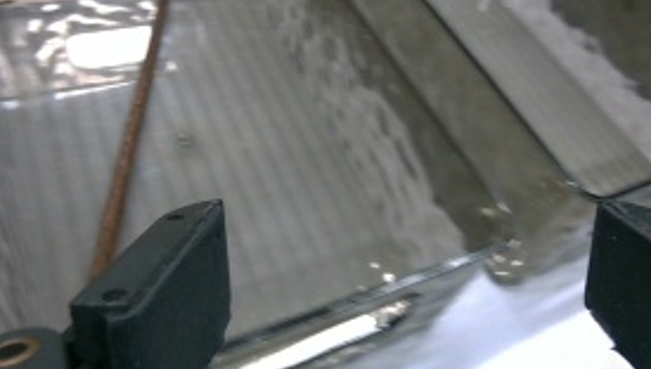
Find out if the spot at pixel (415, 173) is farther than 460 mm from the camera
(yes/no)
no
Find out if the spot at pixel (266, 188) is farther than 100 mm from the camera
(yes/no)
yes
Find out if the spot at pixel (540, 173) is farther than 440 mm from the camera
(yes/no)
no
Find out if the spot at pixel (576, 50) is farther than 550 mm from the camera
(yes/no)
no
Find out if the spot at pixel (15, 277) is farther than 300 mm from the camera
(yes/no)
no
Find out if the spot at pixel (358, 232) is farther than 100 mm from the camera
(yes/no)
yes
